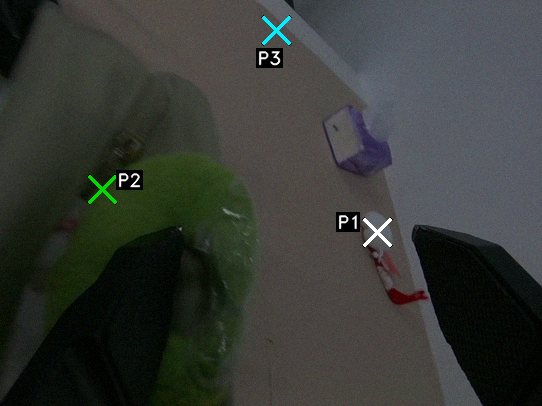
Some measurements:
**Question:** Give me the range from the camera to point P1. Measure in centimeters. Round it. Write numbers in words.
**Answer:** Fifty-one centimetres

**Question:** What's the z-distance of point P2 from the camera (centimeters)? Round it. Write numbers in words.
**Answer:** Eleven centimetres

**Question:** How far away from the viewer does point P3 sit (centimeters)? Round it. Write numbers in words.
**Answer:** Fifty-nine centimetres

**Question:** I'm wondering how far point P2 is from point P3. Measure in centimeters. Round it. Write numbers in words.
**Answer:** Fifty-eight centimetres

